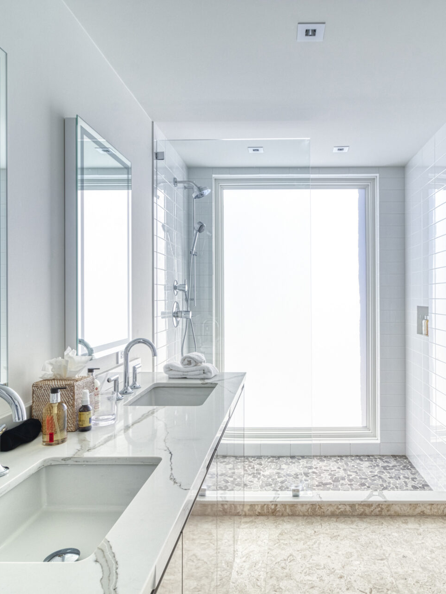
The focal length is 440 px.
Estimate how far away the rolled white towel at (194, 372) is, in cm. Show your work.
Edge pixels: (163, 370), (218, 370)
Actual span ≈ 26.9 cm
Span in pixels = 218 - 163 = 55 px
Depth = focal length * actual span / span in pixels = 440 * 26.9 / 55 = 215.2 cm
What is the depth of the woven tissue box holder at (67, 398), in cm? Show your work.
Edge pixels: (31, 403), (93, 403)
Actual span ≈ 18.7 cm
Span in pixels = 93 - 31 = 62 px
Depth = focal length * actual span / span in pixels = 440 * 18.7 / 62 = 132.7 cm
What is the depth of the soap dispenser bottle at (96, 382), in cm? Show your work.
Edge pixels: (94, 367), (95, 396)
Actual span ≈ 9.8 cm
Span in pixels = sqrt((95 - 94)^2 + (396 - 367)^2) = 29 px
Depth = focal length * actual span / span in pixels = 440 * 9.8 / 29 = 148.7 cm
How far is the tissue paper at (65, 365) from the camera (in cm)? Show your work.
Edge pixels: (39, 376), (91, 357)
Actual span ≈ 17.4 cm
Span in pixels = sqrt((91 - 39)^2 + (376 - 357)^2) = 55 px
Depth = focal length * actual span / span in pixels = 440 * 17.4 / 55 = 139.2 cm
